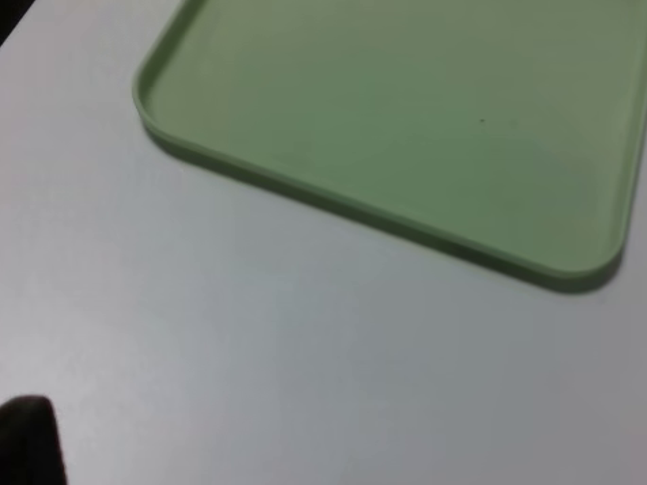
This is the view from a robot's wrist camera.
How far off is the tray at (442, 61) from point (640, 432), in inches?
8.7in
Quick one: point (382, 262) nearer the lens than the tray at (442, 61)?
yes
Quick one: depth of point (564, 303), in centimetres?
39.4cm
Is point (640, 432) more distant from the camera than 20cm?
yes
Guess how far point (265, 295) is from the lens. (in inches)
15.1in
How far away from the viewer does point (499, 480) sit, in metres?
0.350m
